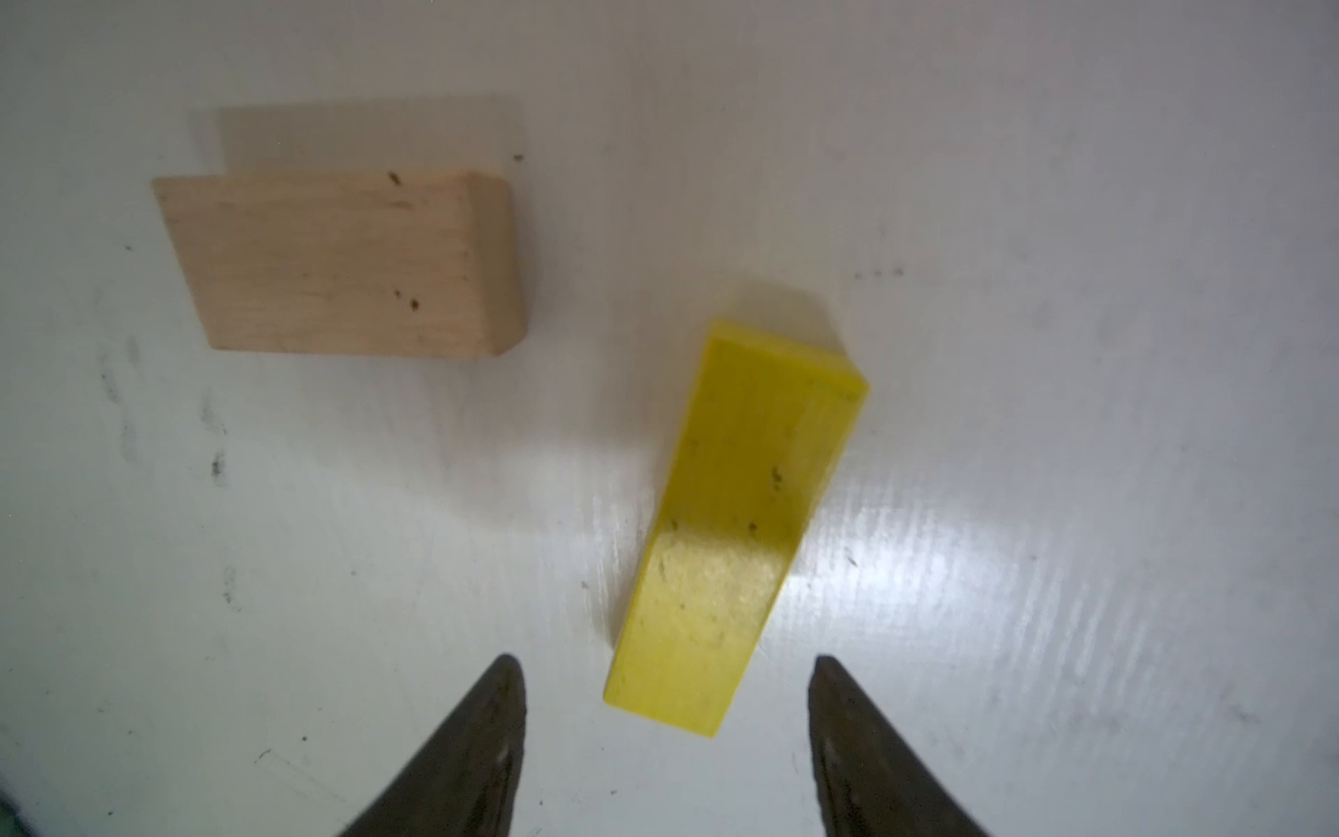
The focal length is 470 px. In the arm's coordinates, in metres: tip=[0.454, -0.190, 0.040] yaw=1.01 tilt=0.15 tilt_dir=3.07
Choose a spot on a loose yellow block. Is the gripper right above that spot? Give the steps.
Loose yellow block: at (746, 508)
Spot straight below the gripper: (669, 657)
Offset right in the picture ~ 0.013 m
Offset up in the picture ~ 0.037 m
Picture right, in the arm's axes = (cos(yaw), sin(yaw)) = (cos(1.01), sin(1.01)) = (0.532, 0.847)
Picture up, in the arm's axes = (-sin(yaw), cos(yaw)) = (-0.847, 0.532)
Move = offset right * picture right + offset up * picture up = 0.013 * (0.532, 0.847) + 0.037 * (-0.847, 0.532) = (-0.024, 0.031) m
Target = tip + move = (0.454, -0.190) + (-0.024, 0.031) = (0.430, -0.159) m
Length of the move = sqrt((-0.024)**2 + 0.031**2) = 0.039 m
Lined up (within 0.02 m)? 0.039 >= 0.02, so no
